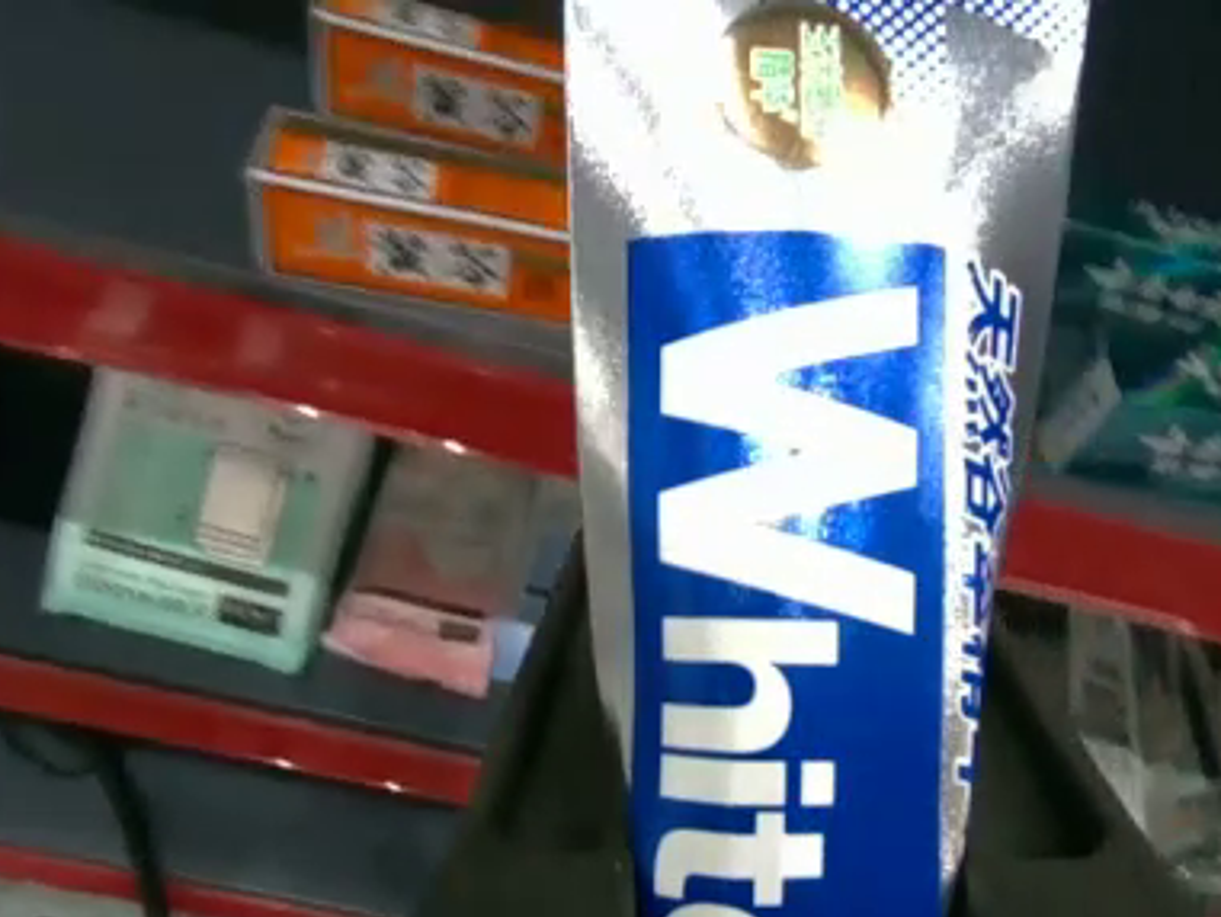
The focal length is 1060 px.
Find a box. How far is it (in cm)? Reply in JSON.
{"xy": [392, 213], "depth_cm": 34.9}
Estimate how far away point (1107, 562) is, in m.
0.410
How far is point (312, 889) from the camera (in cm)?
105.8
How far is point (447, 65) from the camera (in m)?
0.399
